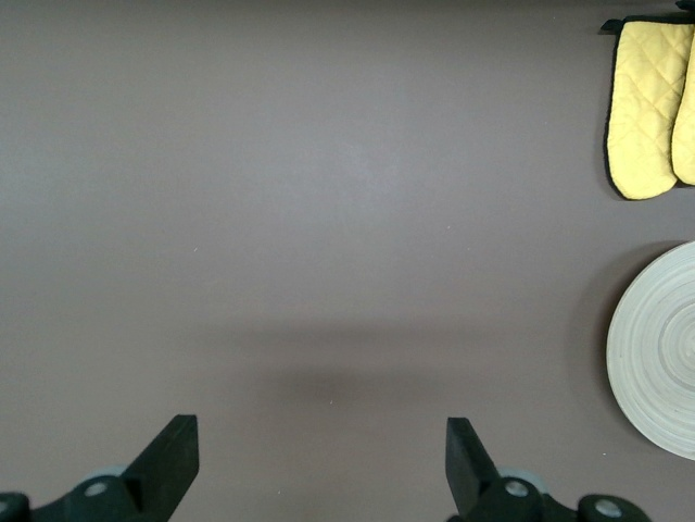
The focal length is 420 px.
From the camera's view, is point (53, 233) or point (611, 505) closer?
point (611, 505)

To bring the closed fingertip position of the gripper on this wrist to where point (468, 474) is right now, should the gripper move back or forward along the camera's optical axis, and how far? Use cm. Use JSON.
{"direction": "back", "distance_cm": 4.4}

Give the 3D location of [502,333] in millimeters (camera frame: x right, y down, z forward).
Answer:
(205, 91, 567)

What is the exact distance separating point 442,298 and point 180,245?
1.177 ft

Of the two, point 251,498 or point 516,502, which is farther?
point 251,498

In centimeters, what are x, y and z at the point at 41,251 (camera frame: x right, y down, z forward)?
(-42.0, -1.9, 56.6)

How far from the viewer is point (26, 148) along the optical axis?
557mm

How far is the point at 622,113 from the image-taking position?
537 millimetres

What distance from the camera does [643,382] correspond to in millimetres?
550

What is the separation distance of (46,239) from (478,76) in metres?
0.617

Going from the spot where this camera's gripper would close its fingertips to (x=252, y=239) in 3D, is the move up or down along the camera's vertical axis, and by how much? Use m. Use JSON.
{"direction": "up", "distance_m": 0.097}

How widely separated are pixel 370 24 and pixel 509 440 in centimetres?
58.9

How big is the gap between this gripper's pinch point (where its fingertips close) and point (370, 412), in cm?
43.7

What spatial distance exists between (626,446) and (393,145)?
524mm

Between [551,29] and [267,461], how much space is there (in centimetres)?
69.2

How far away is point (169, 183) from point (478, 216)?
1.355ft

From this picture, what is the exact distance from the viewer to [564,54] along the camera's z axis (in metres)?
0.544

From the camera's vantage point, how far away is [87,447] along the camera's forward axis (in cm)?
58.4

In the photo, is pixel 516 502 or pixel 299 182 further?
pixel 299 182

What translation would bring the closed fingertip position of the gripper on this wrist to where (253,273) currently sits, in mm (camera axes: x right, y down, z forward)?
(-121, -52, 402)

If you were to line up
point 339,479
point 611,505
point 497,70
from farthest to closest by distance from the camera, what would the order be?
1. point 339,479
2. point 497,70
3. point 611,505

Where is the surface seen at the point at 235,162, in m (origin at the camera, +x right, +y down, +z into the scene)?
(-0.153, -0.136, 0.556)

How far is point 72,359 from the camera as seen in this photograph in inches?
22.68

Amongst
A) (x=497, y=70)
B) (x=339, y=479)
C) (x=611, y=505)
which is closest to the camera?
(x=611, y=505)

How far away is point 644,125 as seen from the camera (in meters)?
0.535

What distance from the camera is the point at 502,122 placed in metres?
0.551

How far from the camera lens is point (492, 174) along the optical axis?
1.821ft
